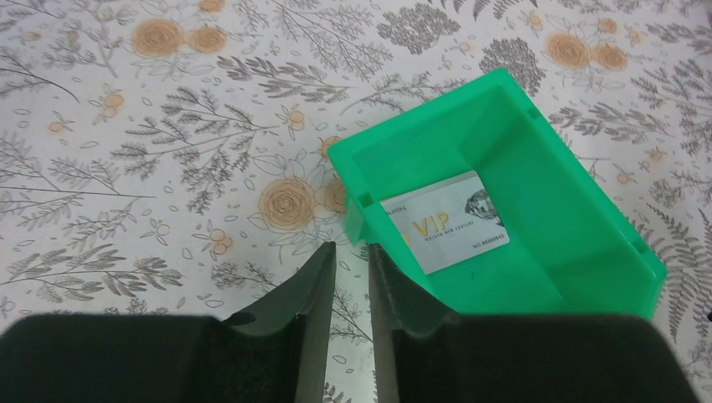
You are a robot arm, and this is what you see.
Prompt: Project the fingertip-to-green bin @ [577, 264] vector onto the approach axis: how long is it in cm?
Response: ~3.2 cm

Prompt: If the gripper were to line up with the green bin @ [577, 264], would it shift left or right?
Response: Right

